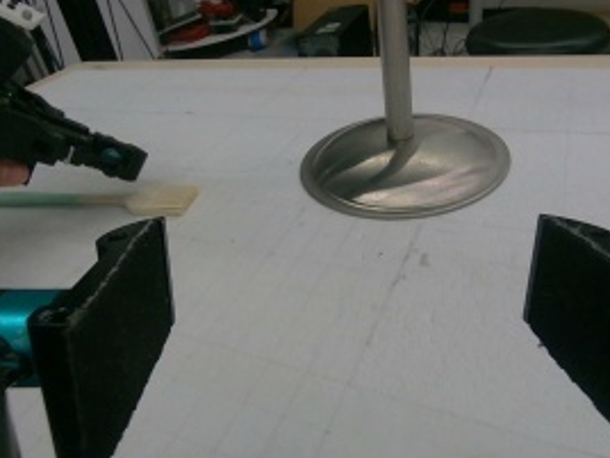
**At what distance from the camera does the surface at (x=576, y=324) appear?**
About 8.8 centimeters.

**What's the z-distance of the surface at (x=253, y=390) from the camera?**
About 22.1 centimeters.

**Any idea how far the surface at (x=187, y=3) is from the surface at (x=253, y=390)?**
About 335.1 centimeters.

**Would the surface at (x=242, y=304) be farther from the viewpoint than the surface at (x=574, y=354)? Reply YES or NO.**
YES.

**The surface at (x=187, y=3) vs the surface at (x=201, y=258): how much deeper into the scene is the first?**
About 281.8 centimeters.

